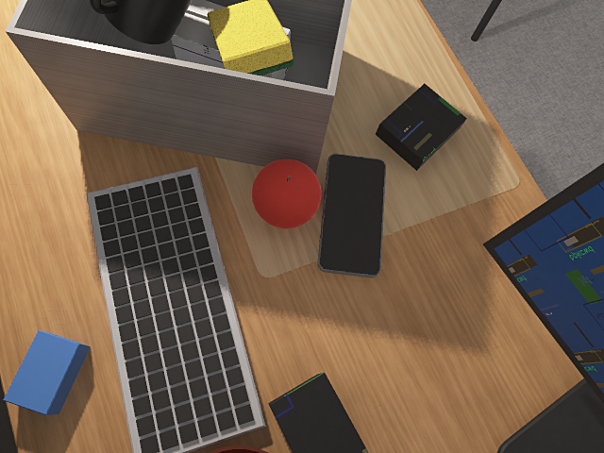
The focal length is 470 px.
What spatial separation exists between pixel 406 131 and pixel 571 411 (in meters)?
0.36

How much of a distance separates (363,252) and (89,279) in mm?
311

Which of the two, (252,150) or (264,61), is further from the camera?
(252,150)

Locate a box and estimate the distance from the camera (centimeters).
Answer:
(420, 126), 58.7 centimeters

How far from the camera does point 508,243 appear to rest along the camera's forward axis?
0.41m

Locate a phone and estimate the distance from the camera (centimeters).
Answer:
(352, 216), 56.1 centimeters

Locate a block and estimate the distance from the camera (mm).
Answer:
(46, 374), 458 mm

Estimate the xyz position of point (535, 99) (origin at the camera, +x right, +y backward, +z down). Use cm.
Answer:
(83.7, -168.6, -45.5)

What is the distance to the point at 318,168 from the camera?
58.8cm

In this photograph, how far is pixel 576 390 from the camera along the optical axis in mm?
513

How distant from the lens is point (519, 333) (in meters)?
0.54

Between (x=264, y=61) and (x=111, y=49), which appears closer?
(x=111, y=49)

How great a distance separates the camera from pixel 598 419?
19.86 inches

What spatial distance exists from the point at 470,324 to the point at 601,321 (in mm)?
187

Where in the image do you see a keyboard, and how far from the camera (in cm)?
(172,316), 50.3 cm

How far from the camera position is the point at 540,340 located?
53.8 centimetres

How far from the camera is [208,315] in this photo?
1.649 feet

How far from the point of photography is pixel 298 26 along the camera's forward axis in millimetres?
619

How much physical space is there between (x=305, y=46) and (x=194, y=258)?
1.081 feet

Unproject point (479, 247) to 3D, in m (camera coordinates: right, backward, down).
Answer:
(0.215, -0.570, 0.026)

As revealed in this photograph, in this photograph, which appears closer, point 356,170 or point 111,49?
point 111,49
